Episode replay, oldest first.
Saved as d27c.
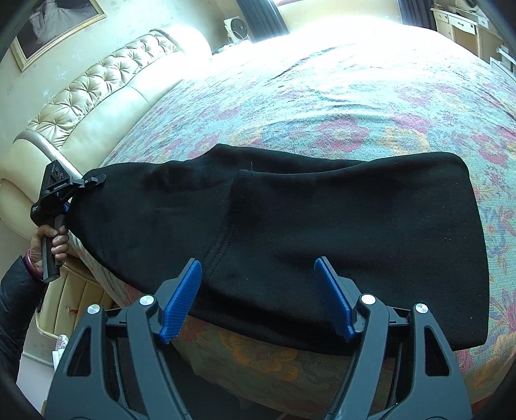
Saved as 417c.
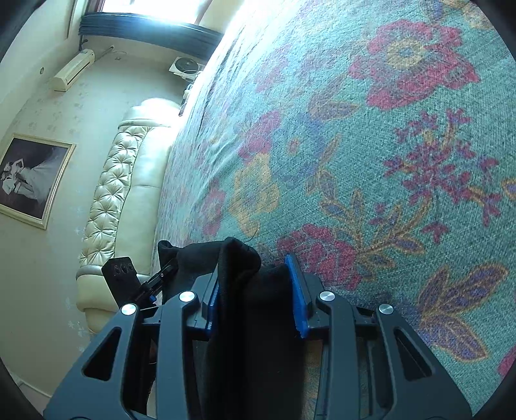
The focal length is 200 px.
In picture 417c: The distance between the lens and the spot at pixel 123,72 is 1796 millimeters.
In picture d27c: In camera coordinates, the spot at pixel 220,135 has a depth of 364 millimeters.
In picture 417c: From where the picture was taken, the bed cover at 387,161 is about 70 millimeters away.
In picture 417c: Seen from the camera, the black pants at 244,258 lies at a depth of 124 millimeters.
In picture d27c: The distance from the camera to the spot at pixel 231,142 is 326 millimeters.
